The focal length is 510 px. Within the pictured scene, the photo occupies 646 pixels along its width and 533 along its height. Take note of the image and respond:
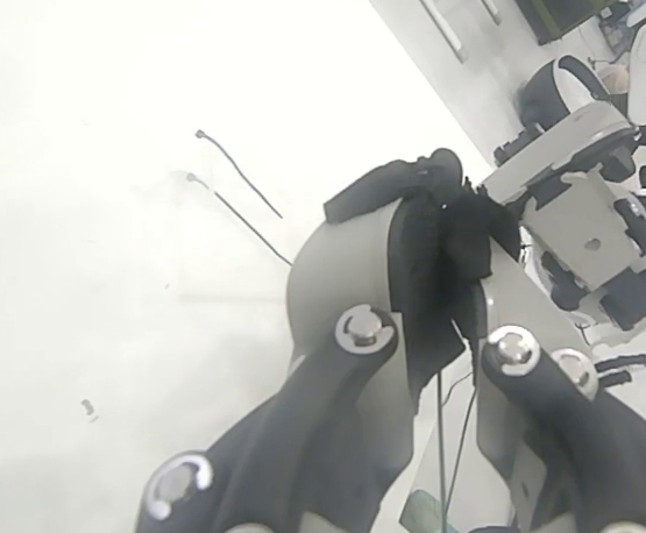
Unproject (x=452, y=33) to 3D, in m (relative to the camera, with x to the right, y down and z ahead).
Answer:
(0.602, -1.084, 2.233)

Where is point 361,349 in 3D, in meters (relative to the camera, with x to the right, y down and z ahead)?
(0.008, 0.014, 0.092)

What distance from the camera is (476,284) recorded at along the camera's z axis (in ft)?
0.353

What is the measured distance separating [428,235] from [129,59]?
0.340 metres

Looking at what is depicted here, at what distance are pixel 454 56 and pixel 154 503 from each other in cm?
245.6

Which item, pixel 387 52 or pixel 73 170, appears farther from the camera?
pixel 387 52

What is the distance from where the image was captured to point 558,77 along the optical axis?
2239 millimetres

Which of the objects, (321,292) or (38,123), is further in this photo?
(38,123)

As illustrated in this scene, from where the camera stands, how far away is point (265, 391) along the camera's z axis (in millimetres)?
368

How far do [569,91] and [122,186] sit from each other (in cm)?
241.9

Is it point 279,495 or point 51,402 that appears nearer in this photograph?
point 279,495

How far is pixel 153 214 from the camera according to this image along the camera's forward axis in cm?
36.5

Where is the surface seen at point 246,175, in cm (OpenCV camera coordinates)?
(-5.2, -7.2, 41.9)

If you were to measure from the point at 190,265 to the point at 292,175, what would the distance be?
0.406 ft

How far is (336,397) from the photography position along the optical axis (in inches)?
3.38

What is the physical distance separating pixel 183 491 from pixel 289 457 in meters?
0.014

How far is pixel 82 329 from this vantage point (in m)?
0.320

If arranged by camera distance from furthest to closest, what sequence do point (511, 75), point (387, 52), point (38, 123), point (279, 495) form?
point (511, 75)
point (387, 52)
point (38, 123)
point (279, 495)

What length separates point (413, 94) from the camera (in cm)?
60.9

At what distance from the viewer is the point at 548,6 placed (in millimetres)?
2932

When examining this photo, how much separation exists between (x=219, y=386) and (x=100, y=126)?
0.590 feet

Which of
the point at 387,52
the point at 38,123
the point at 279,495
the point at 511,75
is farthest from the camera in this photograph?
the point at 511,75

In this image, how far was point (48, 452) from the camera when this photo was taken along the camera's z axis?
0.295 metres
